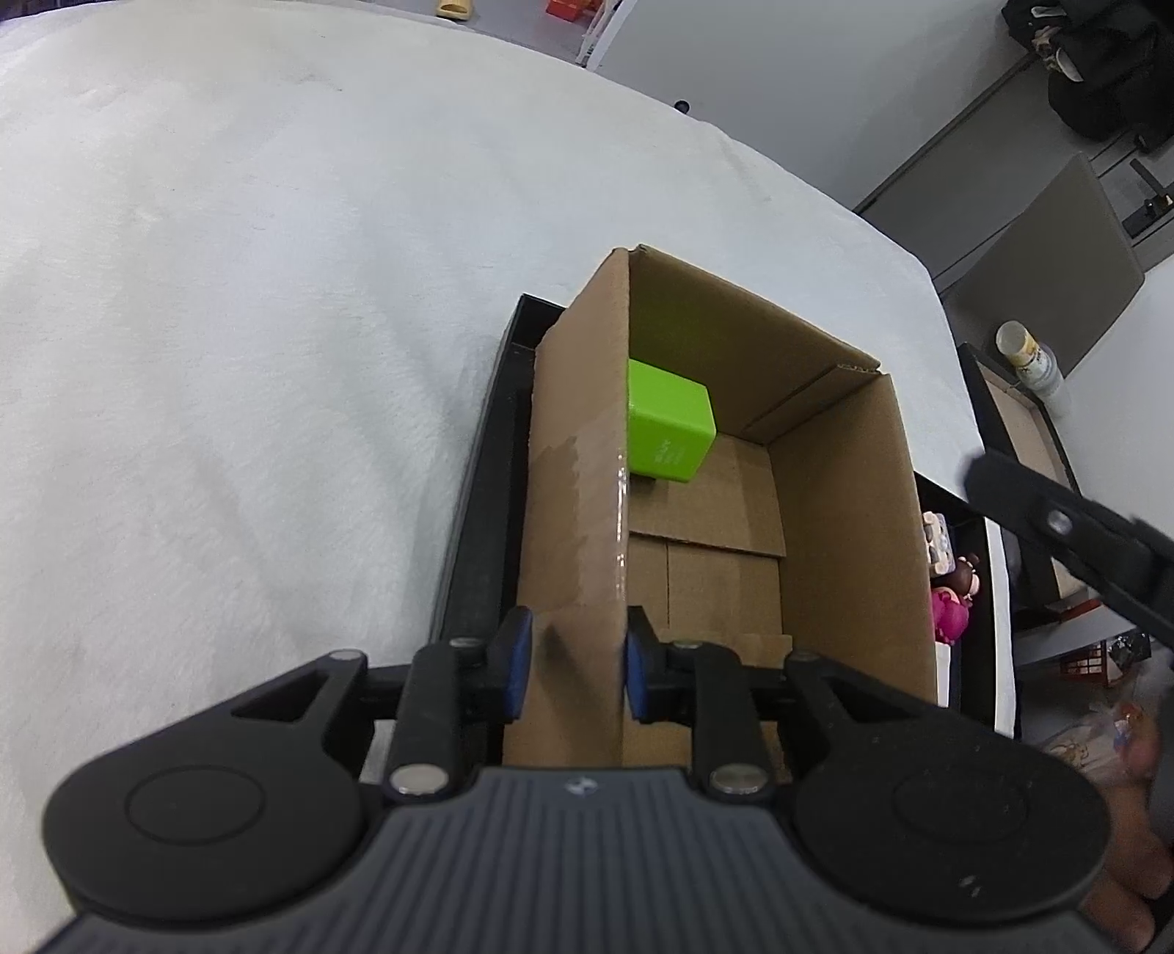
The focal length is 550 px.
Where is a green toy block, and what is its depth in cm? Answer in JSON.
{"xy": [668, 433], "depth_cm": 21.8}
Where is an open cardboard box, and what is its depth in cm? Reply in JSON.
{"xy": [843, 514], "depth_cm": 24.2}
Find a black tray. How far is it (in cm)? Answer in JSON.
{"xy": [478, 514], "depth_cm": 23.1}
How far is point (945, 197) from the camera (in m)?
1.073
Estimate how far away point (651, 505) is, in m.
0.250
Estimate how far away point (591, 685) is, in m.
0.130
